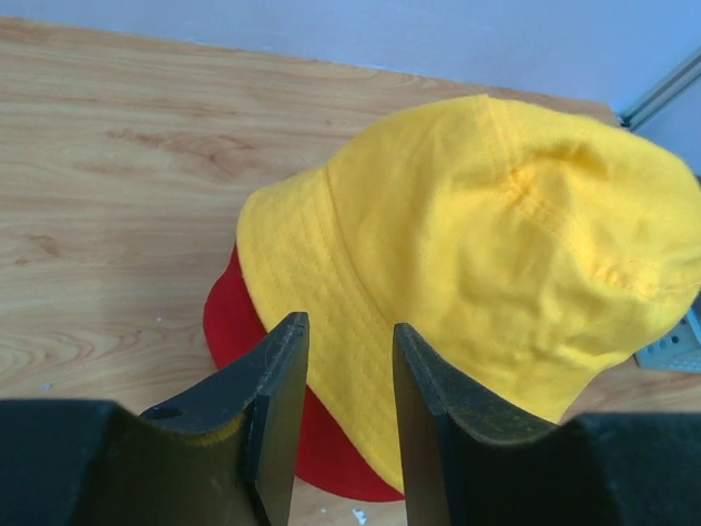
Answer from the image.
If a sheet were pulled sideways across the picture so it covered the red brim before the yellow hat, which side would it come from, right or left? left
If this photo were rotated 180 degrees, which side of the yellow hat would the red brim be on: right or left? right
